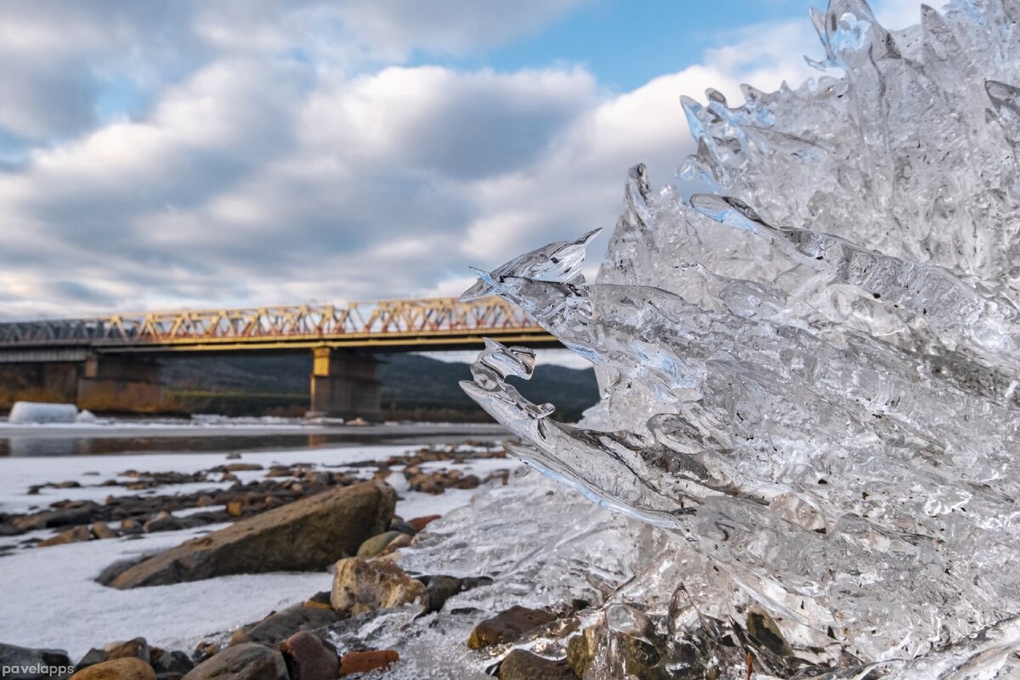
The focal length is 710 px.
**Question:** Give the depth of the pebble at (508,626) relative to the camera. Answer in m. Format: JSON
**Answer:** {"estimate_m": 0.736}

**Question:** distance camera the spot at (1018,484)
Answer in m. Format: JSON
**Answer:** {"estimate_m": 0.592}

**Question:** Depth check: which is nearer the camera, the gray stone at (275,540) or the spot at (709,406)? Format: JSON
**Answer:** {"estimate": "spot at (709,406)"}

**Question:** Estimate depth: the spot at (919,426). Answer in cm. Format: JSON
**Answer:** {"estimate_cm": 60.4}

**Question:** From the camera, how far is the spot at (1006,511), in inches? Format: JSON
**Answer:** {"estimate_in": 23.3}

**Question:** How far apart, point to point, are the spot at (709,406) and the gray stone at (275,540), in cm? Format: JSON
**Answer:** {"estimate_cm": 63.6}

